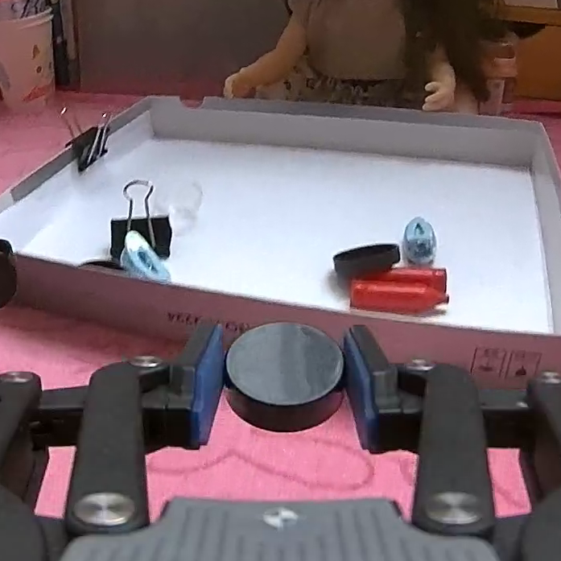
Which direction, left or right, would a camera pan that heads toward the black binder clip seen at (157,229)?
Left.
Were the solid black puck seen at (282,368) and the black binder clip seen at (157,229) swapped, would the camera then see the solid black puck seen at (282,368) to the right or left of the black binder clip seen at (157,229)?
Left.
If a radar at the camera scanned the scene, which of the black binder clip seen at (157,229) or the solid black puck seen at (282,368) would give the shorter echo delay?
The solid black puck.
